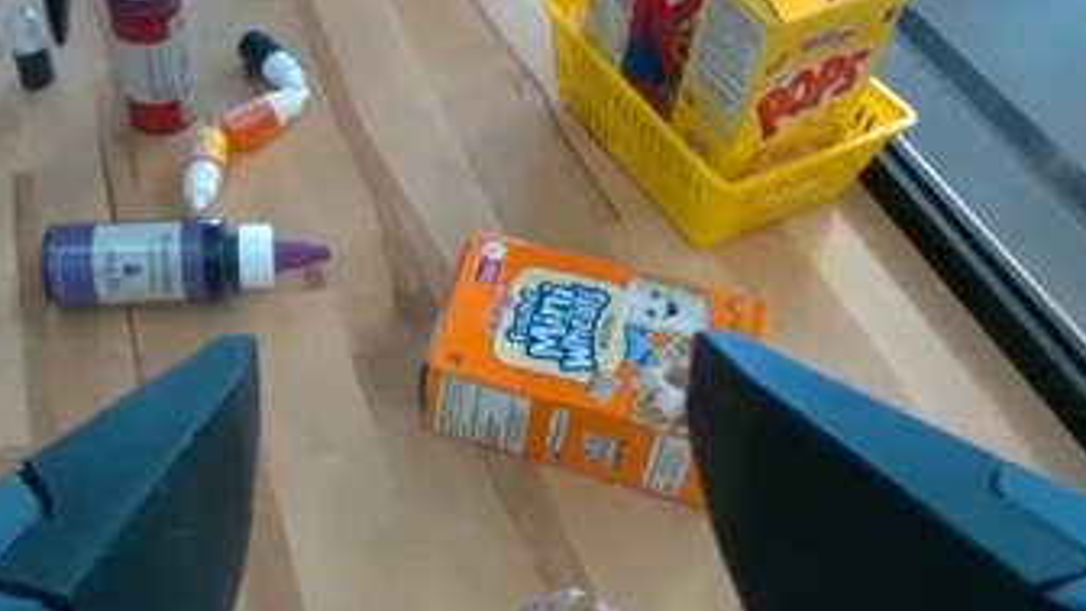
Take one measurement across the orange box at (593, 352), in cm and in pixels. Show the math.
Actual span ≈ 8.3 cm
Edges: (562, 468), (618, 265)
Apparent span = √((618 − 562)² + (468 − 265)²) = 211 px
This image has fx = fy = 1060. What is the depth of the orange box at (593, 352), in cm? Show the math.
Depth = focal length × actual span / apparent span = 1060 × 8.3 / 211 = 41.7 cm
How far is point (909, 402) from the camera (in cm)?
43.3
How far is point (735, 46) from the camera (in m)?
0.428
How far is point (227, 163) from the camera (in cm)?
50.9
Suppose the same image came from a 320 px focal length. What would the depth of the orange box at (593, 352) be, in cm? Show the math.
Depth = focal length × actual span / apparent span = 320 × 8.3 / 211 = 12.6 cm
